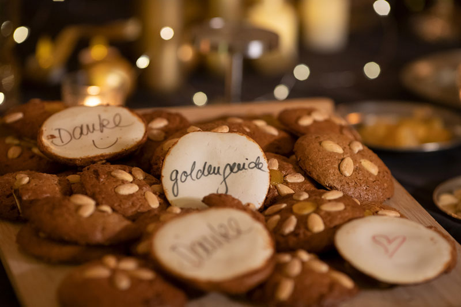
From the look of it, the sliced almond topping at (97,272) is 507 mm from the camera.
The estimated depth of the spot at (143,187) from the camera is 595 mm.
Of the spot at (207,223) and the spot at (447,202), the camera is closer to the spot at (207,223).
The distance between the camera and the spot at (199,204) comes out to 589 mm.
The actual distance between the round gingerbread cookie at (215,249) and the cookie with almonds at (59,248) is close to 118 mm.
The 3D distance between the sliced almond topping at (97,272) and the spot at (199,204) comes to 113 mm.
In camera coordinates, the round gingerbread cookie at (215,249) has a depth of 518 mm.
From the look of it, the cookie with almonds at (59,248) is 545 mm from the camera.
